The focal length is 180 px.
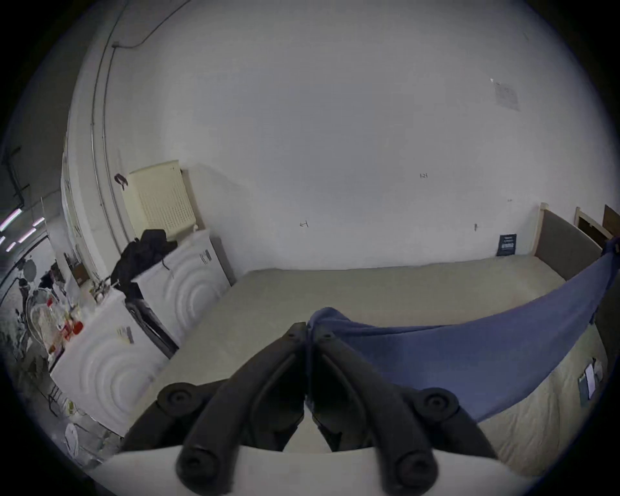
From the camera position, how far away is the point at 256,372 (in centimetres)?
6.1

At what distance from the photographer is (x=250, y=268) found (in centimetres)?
122.3

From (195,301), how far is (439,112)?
1.584 m

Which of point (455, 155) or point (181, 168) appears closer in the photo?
point (455, 155)

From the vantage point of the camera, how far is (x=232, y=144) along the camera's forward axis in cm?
86.2

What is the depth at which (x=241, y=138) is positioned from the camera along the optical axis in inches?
32.90

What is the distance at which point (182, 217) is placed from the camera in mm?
948

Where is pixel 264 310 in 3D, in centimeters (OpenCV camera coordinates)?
(-20.7, 27.9, 78.2)

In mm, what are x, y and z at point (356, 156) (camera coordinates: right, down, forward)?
(211, -428, 768)

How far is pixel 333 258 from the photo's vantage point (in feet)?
3.383

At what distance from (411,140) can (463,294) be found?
2.371 feet

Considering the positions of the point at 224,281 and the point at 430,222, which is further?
the point at 224,281

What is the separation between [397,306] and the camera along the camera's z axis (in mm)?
655

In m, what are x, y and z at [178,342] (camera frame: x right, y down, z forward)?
(-0.681, 0.481, 0.701)

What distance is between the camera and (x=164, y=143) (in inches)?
36.47

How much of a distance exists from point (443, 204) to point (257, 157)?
0.997 metres

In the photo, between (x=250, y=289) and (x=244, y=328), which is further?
(x=250, y=289)

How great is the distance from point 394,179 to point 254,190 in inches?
28.78

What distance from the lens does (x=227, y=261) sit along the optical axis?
1251 millimetres

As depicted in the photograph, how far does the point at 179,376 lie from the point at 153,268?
48.8cm

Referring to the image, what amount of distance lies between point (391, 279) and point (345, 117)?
79.9 centimetres
